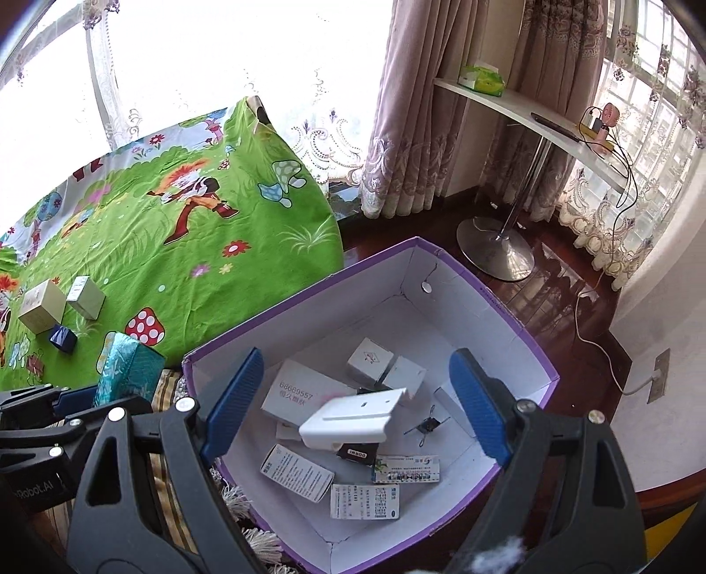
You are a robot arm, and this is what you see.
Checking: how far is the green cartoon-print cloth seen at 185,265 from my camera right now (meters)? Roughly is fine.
0.29 meters
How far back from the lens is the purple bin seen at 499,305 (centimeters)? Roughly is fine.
27 centimeters
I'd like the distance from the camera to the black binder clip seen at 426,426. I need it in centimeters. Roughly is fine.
28 centimeters
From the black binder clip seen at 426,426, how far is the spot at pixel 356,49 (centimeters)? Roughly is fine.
99 centimeters
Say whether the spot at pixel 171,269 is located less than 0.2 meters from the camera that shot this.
no
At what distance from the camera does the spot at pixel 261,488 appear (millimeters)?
190 millimeters
